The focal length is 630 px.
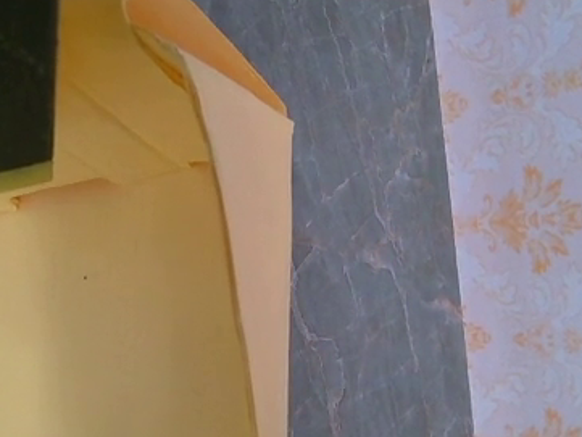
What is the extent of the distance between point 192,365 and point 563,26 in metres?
0.30

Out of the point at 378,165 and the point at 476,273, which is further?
the point at 476,273

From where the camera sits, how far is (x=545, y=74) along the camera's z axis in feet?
1.16

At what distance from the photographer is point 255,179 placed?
0.276 feet

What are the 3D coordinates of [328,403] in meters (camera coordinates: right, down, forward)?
(0.016, 0.079, 0.264)

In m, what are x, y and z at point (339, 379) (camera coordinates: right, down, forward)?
(0.021, 0.071, 0.272)

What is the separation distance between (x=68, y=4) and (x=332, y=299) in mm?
207

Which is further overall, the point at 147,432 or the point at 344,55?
the point at 344,55

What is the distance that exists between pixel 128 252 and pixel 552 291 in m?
0.30

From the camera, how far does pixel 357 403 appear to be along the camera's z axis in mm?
281

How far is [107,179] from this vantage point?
0.13 m

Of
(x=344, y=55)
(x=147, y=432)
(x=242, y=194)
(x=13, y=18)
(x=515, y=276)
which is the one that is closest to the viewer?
(x=13, y=18)

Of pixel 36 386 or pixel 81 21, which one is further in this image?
pixel 36 386

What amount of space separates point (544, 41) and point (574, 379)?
18.9 cm

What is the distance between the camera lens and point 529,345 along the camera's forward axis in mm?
370

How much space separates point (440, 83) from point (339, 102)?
0.412 ft

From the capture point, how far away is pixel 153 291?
0.418 ft

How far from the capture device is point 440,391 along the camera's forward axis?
0.34 metres

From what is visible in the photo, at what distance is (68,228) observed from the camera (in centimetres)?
13.3

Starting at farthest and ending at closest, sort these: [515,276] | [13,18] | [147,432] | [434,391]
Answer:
[515,276]
[434,391]
[147,432]
[13,18]

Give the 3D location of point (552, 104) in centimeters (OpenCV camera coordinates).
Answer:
(14.2, -6.1, 35.2)

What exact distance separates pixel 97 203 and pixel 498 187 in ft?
0.96

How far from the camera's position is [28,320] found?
5.29 inches
